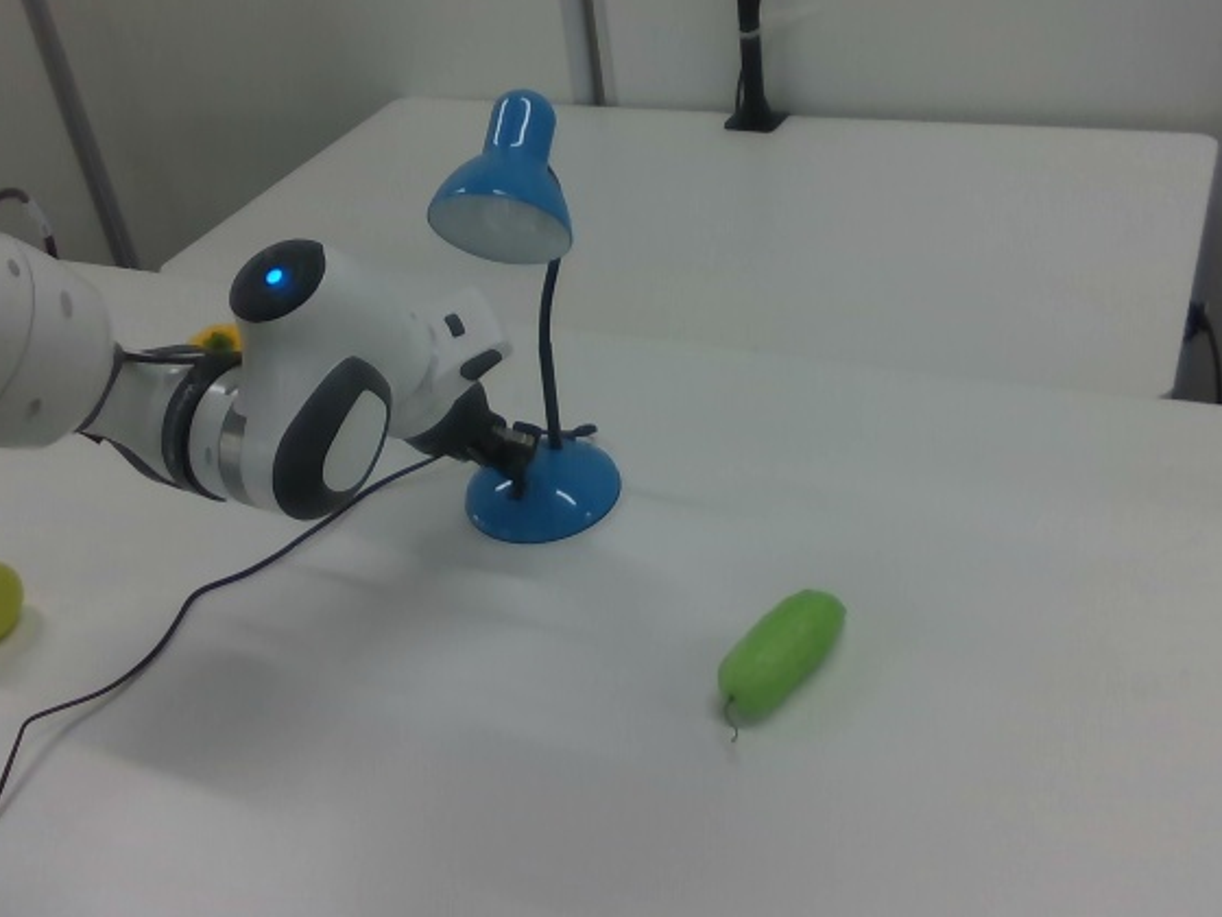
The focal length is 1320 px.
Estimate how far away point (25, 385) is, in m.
0.650
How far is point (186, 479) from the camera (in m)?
0.898
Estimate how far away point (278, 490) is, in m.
0.850
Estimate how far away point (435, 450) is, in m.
1.022
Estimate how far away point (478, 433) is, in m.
1.029
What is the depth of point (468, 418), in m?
1.012
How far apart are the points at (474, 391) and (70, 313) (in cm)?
39.1
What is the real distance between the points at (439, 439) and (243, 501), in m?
0.175
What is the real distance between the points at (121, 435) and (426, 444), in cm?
23.0
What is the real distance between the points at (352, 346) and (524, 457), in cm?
22.3
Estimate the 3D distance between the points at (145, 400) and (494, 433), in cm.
27.6
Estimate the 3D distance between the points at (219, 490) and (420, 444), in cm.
17.6
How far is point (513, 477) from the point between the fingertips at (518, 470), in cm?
2.0
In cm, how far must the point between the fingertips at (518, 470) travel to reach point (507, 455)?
5.6
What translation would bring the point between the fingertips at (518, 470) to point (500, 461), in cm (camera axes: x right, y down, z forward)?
-1.1, -1.1, -5.7
